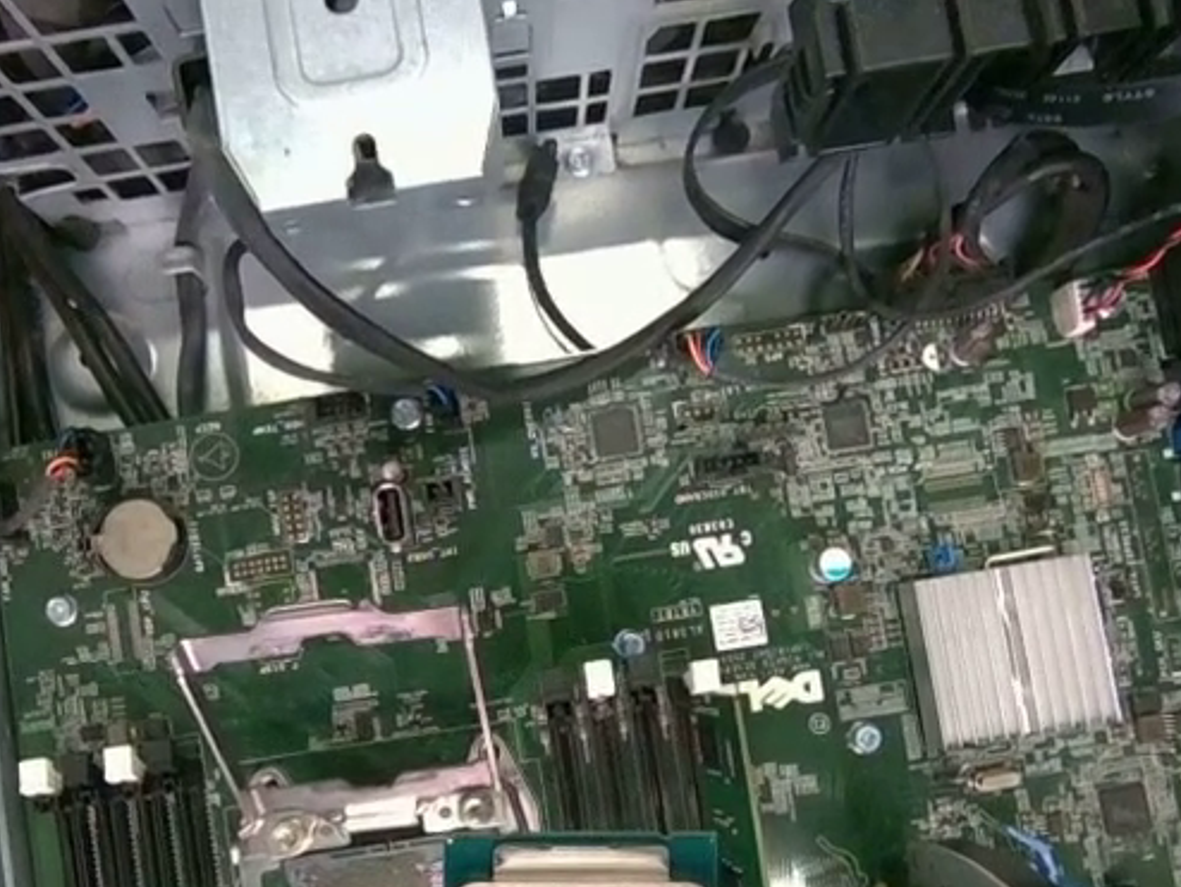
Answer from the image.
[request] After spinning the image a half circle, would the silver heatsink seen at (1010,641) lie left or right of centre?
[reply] left
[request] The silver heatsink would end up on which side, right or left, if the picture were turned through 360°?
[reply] right
